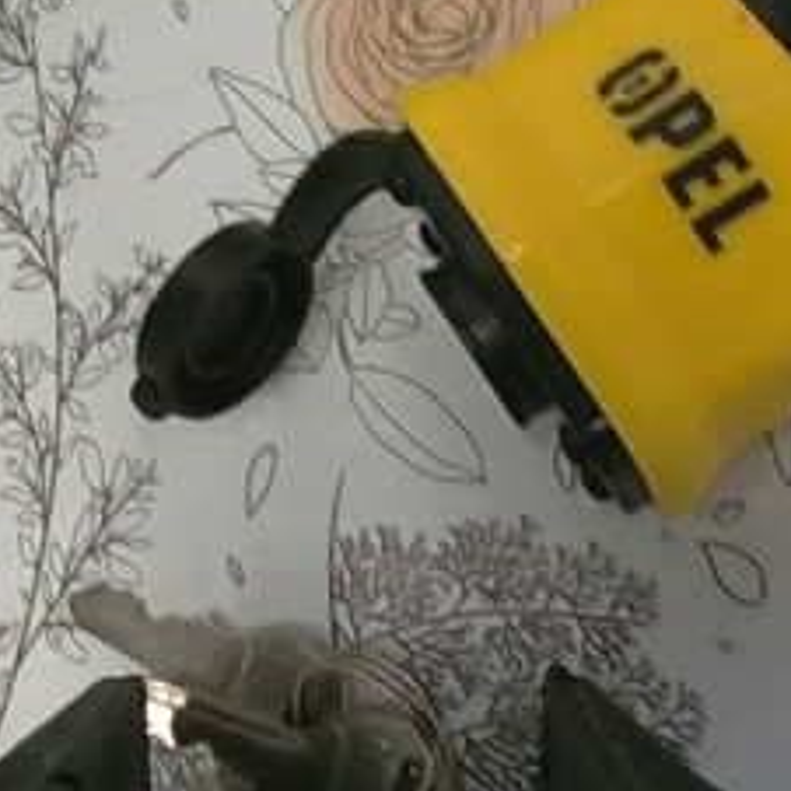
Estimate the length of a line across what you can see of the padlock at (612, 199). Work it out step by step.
Real span ≈ 4.5 cm
Edges: (505, 56), (780, 422)
Span in pixels = √((780 - 505)² + (422 - 56)²) = 458 px
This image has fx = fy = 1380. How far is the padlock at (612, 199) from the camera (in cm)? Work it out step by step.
Depth = focal length × real span / span in pixels = 1380 × 4.5 / 458 = 13.6 cm
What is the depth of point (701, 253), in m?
0.12
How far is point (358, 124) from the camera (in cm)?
16.8
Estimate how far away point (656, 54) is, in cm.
13.0
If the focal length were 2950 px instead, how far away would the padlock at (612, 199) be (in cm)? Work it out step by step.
Depth = focal length × real span / span in pixels = 2950 × 4.5 / 458 = 29.0 cm
